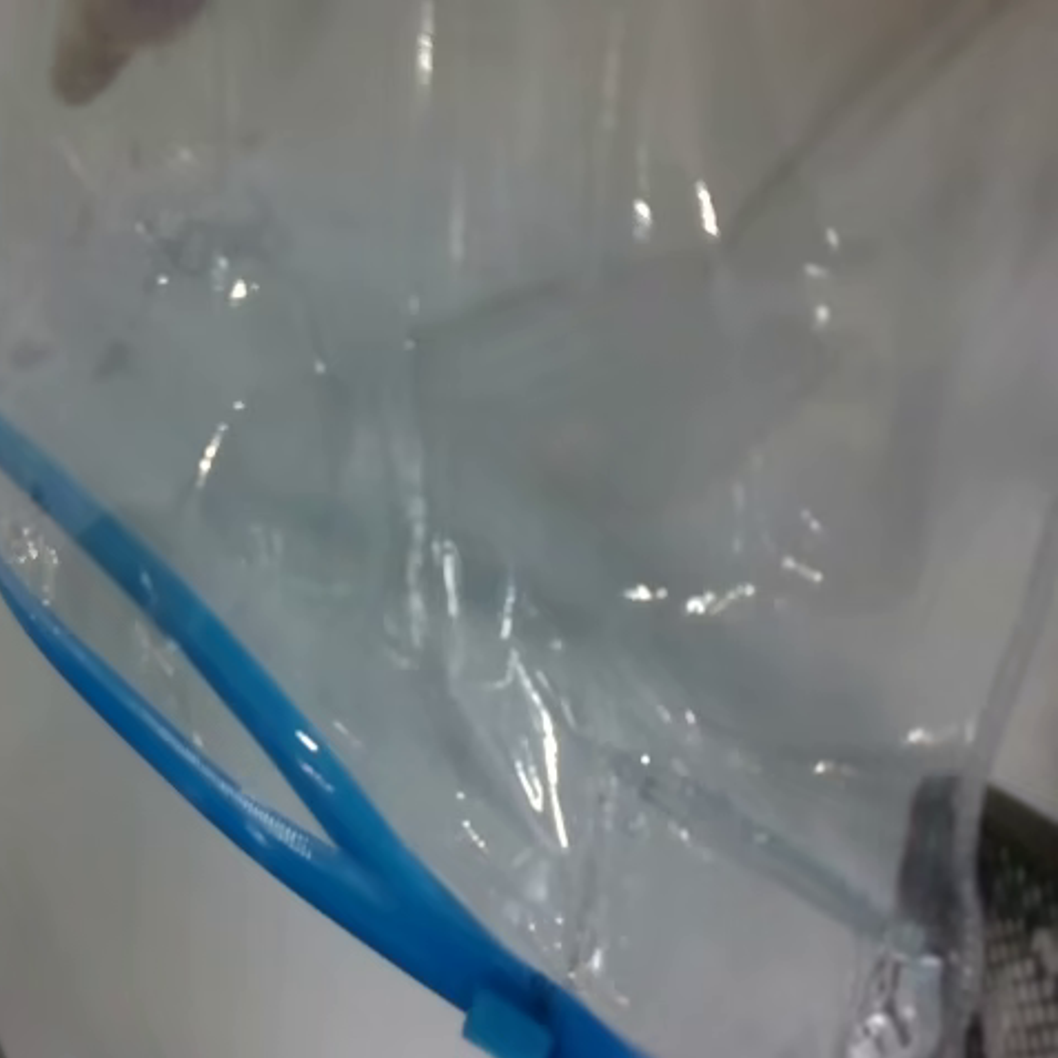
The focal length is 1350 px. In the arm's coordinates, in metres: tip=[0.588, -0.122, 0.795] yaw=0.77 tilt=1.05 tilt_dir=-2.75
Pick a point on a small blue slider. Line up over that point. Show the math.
Small blue slider: pixel (504, 1028)
Going straight down, the gripper lands at: (850, 772)
Error right in the image ≈ -0.012 m
Error up in the image ≈ -0.025 m
Image right, in the arm's axes = (cos(yaw), sin(yaw)) = (cos(0.77), sin(0.77)) = (0.718, 0.696)
Image up, in the arm's axes = (-sin(yaw), cos(yaw)) = (-0.696, 0.718)
Move = error right × image right + error up × image up = -0.012 × (0.718, 0.696) + (-0.025) × (-0.696, 0.718) = (0.009, -0.026) m
Goal = tip + move = (0.588, -0.122) + (0.009, -0.026) = (0.597, -0.148) m
Distance to move = √(0.009² + (-0.026)²) = 0.028 m
Lined up before moving (within 0.02 m)? 0.028 ≥ 0.02, so no
